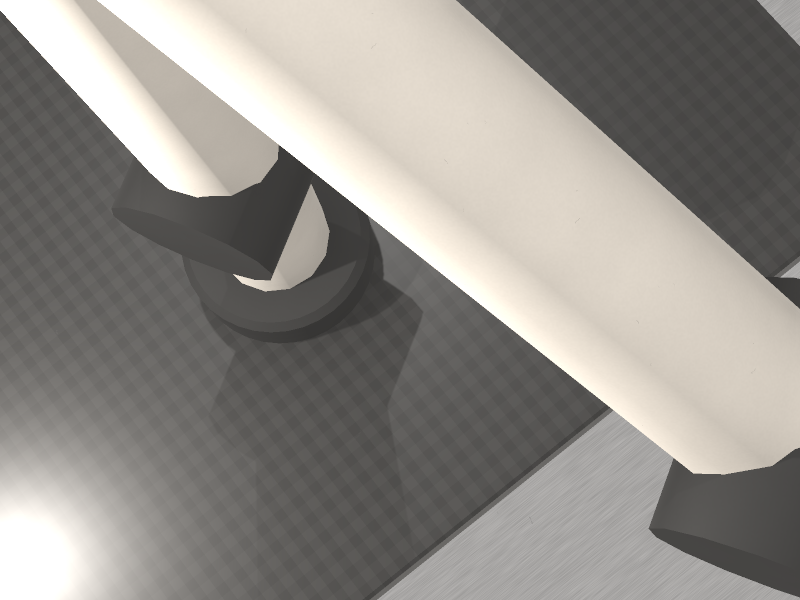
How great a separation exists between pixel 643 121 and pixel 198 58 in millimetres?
475

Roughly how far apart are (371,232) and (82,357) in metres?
0.161

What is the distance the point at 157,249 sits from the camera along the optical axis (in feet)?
2.613

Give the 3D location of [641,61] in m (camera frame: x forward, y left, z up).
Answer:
(0.799, -0.125, 0.124)

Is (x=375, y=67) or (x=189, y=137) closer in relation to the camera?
(x=375, y=67)

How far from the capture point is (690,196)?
781 millimetres

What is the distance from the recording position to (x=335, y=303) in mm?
749

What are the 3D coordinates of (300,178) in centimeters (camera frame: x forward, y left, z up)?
(62.6, 4.0, 4.9)

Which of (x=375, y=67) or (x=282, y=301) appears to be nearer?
(x=375, y=67)

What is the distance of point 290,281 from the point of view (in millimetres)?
740

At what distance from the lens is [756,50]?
79.6 centimetres

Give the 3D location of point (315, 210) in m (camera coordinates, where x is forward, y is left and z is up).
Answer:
(0.707, 0.039, 0.041)

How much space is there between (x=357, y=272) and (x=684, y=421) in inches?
14.14

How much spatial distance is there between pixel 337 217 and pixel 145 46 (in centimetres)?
28.5

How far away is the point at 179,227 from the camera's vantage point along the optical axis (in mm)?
606

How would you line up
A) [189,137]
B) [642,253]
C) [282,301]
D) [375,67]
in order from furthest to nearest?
[282,301] → [189,137] → [642,253] → [375,67]

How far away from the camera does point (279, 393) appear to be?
77.4 cm

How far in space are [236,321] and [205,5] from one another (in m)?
0.422

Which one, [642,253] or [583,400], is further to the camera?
[583,400]

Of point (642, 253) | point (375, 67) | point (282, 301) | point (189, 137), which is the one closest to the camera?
point (375, 67)

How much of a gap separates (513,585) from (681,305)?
1149 mm

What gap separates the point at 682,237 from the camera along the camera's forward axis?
39.4 cm

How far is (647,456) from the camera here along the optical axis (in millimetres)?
1524
